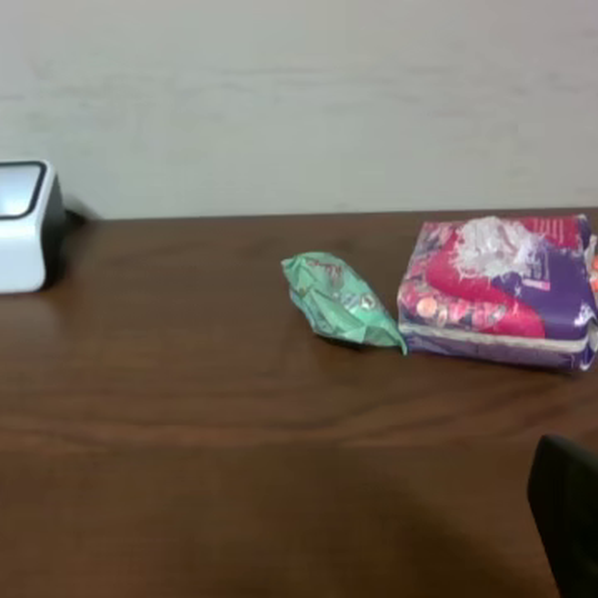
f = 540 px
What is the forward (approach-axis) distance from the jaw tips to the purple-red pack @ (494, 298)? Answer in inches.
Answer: ~10.0 inches
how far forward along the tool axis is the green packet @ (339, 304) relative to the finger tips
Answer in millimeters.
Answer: ~282 millimeters
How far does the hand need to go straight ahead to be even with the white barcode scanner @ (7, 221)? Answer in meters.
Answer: ~0.366 meters
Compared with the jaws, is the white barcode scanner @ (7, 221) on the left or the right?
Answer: left
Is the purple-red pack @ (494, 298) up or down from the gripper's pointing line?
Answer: down
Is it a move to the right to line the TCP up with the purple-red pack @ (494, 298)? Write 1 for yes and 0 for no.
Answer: 1
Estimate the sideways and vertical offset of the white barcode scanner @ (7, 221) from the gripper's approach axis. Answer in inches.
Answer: 8.1 inches to the left; 2.3 inches down
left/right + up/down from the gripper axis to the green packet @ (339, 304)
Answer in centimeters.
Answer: 6.5 centimeters to the right; 9.6 centimeters down
